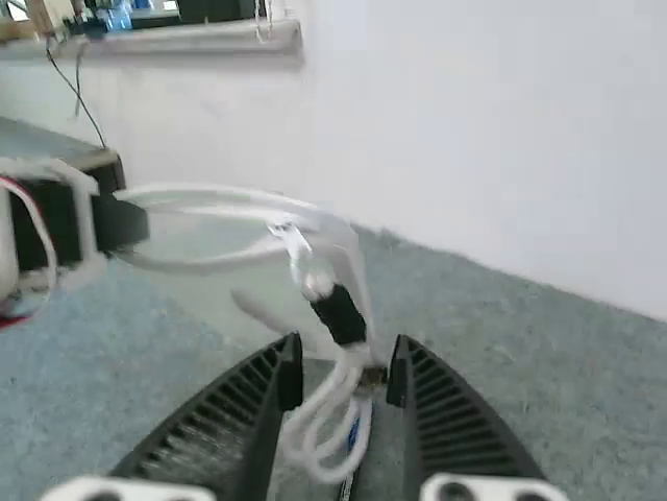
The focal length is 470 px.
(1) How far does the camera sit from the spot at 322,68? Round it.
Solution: Around 65 cm.
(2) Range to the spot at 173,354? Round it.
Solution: Around 46 cm.
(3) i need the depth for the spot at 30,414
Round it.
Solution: Around 41 cm.
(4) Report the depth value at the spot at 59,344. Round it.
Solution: Around 50 cm.
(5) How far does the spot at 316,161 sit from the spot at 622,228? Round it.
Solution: Around 44 cm.
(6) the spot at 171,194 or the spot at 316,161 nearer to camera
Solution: The spot at 171,194.
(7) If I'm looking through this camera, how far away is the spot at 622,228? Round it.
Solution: Around 46 cm.
